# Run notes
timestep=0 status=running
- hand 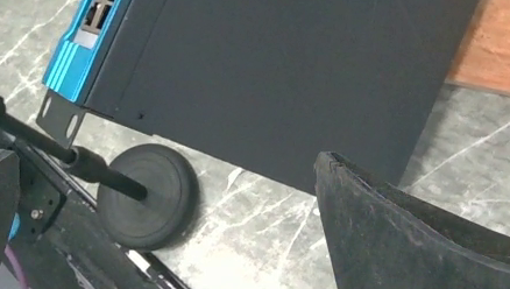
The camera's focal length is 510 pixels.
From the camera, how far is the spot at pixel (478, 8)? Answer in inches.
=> 17.4 inches, roughly.
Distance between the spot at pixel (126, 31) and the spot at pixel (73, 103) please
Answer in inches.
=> Approximately 1.6 inches.
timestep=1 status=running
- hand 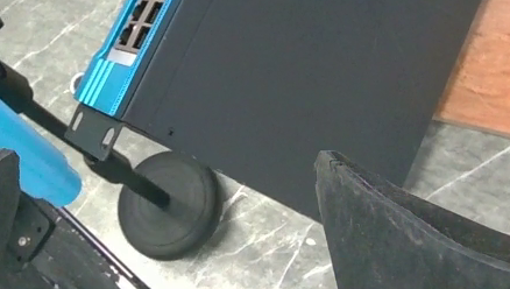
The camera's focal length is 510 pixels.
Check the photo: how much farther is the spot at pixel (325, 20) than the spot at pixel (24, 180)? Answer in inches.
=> The spot at pixel (325, 20) is farther by 1.7 inches.
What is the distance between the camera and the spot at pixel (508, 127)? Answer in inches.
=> That's 17.9 inches.
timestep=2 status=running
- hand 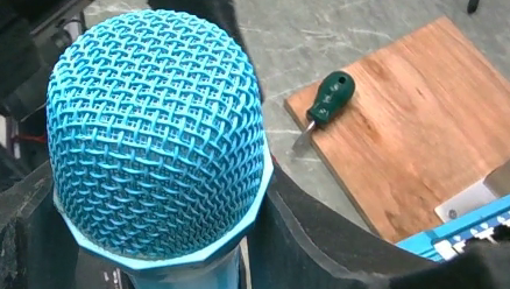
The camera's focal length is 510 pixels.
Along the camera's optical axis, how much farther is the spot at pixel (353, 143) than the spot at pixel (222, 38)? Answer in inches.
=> Just about 17.5 inches.
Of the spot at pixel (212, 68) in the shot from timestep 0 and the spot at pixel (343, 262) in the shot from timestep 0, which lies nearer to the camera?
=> It's the spot at pixel (343, 262) in the shot from timestep 0.
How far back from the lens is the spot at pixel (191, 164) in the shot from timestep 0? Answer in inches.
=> Approximately 20.5 inches.
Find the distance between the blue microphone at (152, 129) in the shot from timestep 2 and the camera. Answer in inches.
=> It's 3.3 inches away.
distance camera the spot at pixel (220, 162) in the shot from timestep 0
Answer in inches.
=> Roughly 20.2 inches from the viewpoint.
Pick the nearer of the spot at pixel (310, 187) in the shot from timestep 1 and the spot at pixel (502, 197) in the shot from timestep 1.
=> The spot at pixel (310, 187) in the shot from timestep 1 is closer.
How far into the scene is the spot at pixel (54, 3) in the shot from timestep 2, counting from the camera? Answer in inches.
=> Roughly 7.8 inches.
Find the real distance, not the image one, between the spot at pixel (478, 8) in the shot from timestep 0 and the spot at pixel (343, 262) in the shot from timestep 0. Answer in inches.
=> About 15.0 inches.
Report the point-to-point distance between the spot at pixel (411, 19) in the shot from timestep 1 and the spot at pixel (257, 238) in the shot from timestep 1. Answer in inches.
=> 9.6 inches or so.
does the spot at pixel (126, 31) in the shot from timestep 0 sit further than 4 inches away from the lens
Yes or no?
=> Yes
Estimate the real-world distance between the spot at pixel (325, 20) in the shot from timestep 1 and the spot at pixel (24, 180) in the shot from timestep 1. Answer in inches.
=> I'd say 7.9 inches.
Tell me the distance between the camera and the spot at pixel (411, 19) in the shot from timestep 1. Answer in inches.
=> Around 15.3 inches.
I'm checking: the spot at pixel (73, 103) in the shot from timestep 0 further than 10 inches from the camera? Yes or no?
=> No
